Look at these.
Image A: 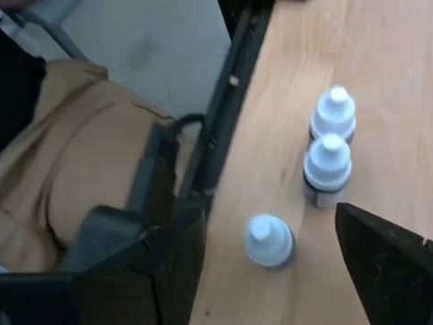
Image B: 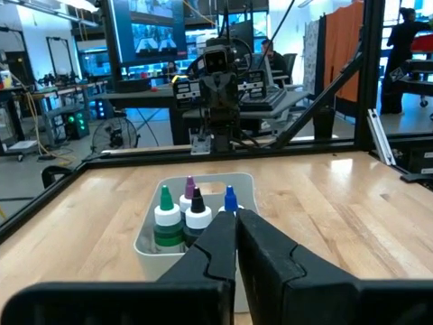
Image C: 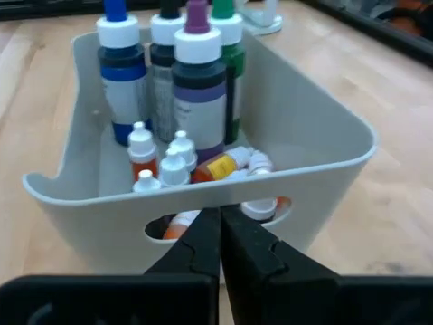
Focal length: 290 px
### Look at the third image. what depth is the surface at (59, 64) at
37.6 cm

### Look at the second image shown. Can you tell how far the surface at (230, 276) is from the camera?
6.0 cm

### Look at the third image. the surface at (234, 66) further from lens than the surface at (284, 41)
No

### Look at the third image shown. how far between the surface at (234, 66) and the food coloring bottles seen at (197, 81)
3.8 cm

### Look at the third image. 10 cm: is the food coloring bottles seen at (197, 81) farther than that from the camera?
Yes

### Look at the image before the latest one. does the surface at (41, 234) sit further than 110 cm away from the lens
No

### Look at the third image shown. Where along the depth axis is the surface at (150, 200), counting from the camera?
9.4 cm

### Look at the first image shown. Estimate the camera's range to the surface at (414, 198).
12.2 cm

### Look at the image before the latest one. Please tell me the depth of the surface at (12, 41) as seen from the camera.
459.4 cm

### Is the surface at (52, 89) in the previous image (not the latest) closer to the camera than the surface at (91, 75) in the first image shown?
No

